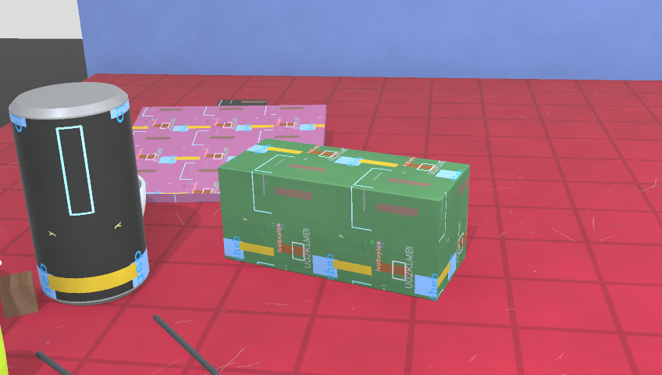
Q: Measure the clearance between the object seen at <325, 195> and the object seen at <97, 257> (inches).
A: about 2.0 inches
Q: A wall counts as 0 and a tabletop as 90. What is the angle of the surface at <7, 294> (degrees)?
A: about 0°
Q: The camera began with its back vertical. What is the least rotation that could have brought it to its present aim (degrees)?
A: about 22°
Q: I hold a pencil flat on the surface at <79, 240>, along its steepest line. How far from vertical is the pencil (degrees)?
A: about 0°
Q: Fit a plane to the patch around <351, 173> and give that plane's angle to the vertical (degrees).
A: about 90°
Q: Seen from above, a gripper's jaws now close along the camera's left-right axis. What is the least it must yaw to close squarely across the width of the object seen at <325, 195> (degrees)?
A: about 65°
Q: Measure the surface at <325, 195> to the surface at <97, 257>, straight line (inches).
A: about 5.4 inches
